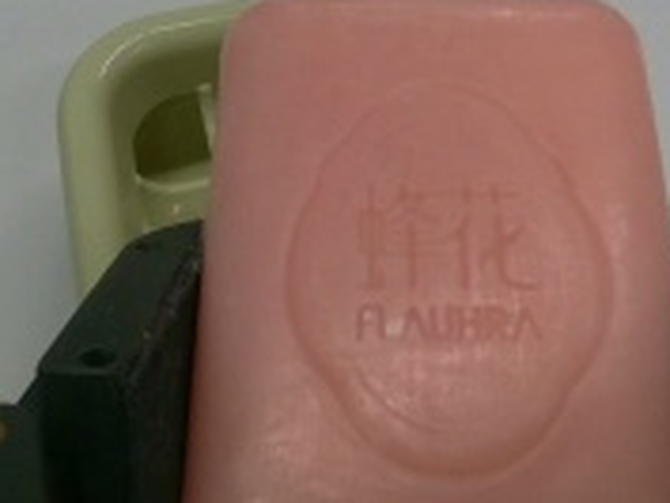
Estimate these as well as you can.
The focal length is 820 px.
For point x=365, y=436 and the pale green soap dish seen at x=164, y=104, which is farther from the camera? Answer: the pale green soap dish seen at x=164, y=104
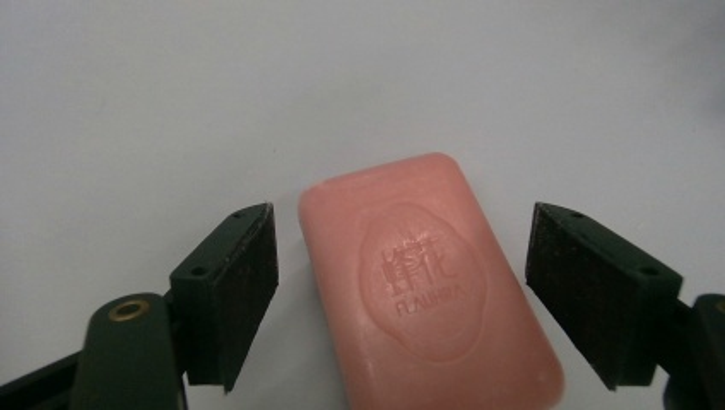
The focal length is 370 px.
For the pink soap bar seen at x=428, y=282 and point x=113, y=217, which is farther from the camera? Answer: point x=113, y=217
